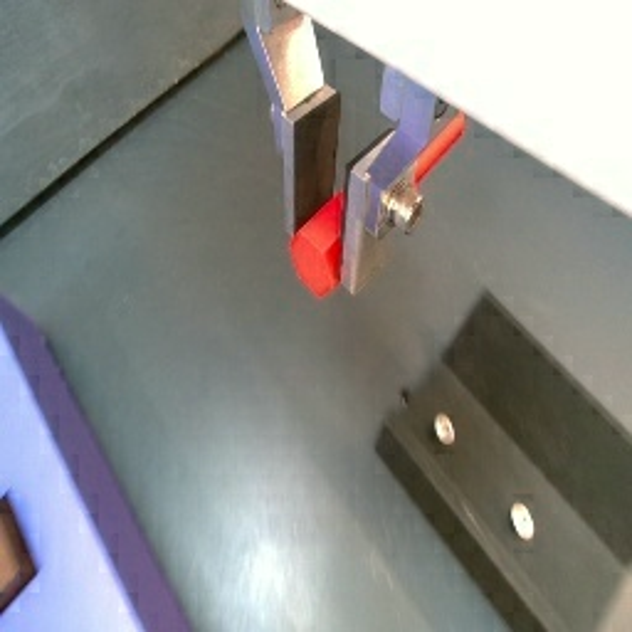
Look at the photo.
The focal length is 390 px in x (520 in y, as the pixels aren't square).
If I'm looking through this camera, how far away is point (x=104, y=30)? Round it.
about 12 inches

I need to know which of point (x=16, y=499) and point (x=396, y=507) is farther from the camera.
point (x=396, y=507)

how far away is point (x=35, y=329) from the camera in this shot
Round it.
about 10 inches

